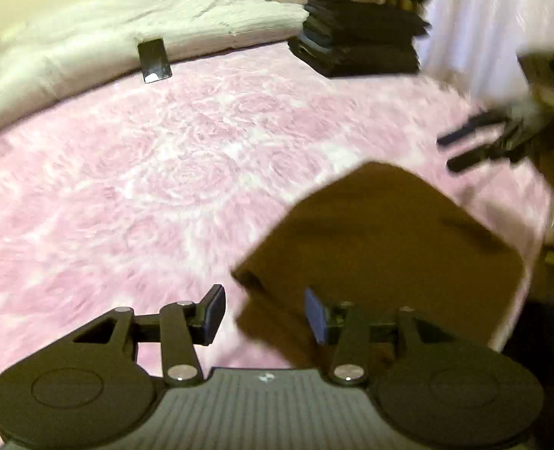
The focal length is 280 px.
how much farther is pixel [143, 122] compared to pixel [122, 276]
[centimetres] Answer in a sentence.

Relative to the camera, pixel [143, 122] is deeper than pixel [122, 276] by 20.2 cm.

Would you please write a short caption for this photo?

Robot gripper over brown cloth on a bed

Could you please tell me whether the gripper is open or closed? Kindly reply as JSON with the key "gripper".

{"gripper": "open"}

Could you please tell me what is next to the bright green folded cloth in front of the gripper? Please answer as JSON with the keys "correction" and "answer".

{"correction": "The folded cloth in front of the gripper is brown, not bright green.", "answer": "The brown cloth lies on a pink and white patterned cover."}

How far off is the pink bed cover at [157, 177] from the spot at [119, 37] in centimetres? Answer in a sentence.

The distance of the spot at [119, 37] from the pink bed cover at [157, 177] is about 58.2 cm.

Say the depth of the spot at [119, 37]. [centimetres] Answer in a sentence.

The camera sees the spot at [119, 37] at a depth of 58.3 cm.

